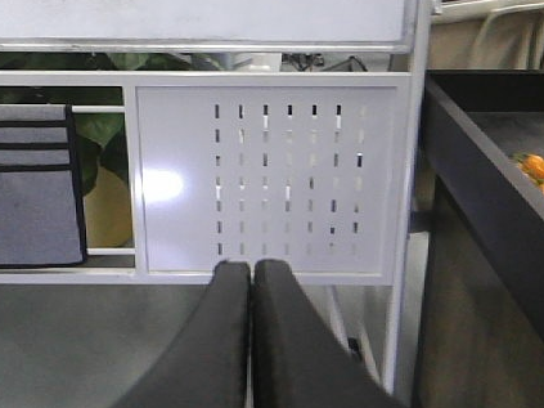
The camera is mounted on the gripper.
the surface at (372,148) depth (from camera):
104.0 cm
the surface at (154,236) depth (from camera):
110.4 cm
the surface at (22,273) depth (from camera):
111.1 cm
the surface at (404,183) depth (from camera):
103.9 cm
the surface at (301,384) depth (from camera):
7.8 cm
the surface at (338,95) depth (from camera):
99.5 cm
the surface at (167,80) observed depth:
96.6 cm
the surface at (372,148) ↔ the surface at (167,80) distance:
34.8 cm
